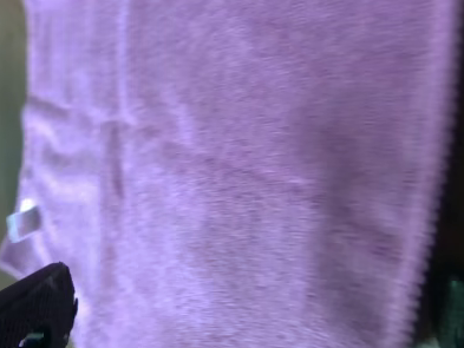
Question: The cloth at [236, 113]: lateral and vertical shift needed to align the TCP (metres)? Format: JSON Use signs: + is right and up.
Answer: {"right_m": -0.004, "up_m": 0.025}

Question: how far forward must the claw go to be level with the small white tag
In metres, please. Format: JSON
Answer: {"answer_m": 0.162}

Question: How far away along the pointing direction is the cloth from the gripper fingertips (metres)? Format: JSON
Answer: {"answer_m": 0.063}

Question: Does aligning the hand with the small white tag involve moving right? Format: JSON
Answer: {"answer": false}

